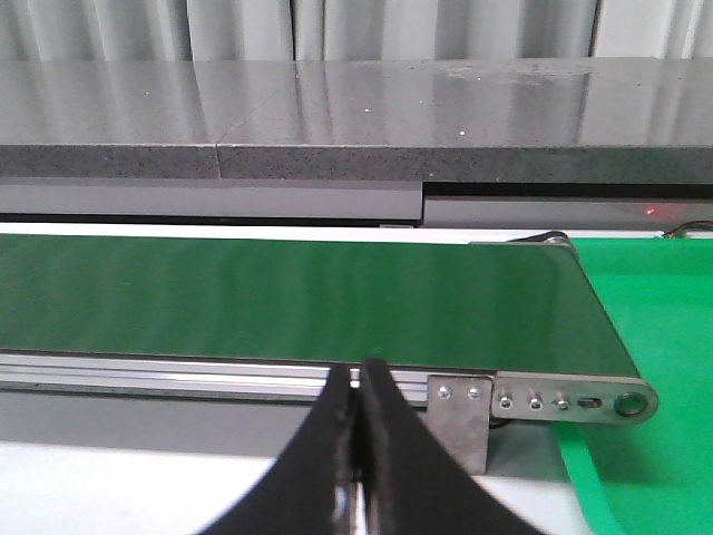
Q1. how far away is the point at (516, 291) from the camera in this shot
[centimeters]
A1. About 35.9 centimeters.

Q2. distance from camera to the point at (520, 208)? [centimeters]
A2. About 60.4 centimeters.

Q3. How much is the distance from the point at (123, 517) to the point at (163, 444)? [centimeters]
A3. About 5.2 centimeters.

